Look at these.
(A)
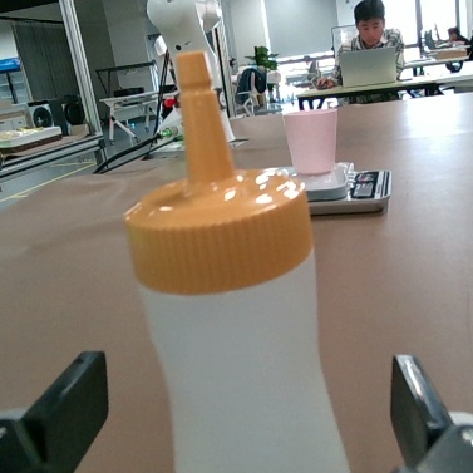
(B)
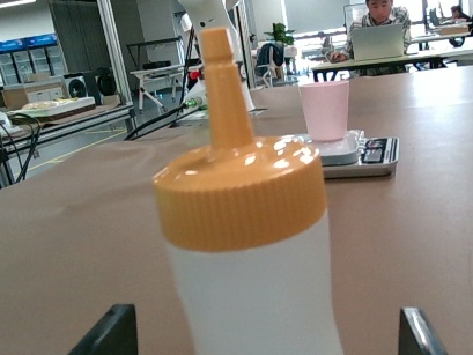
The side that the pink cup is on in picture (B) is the right.
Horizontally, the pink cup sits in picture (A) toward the right.
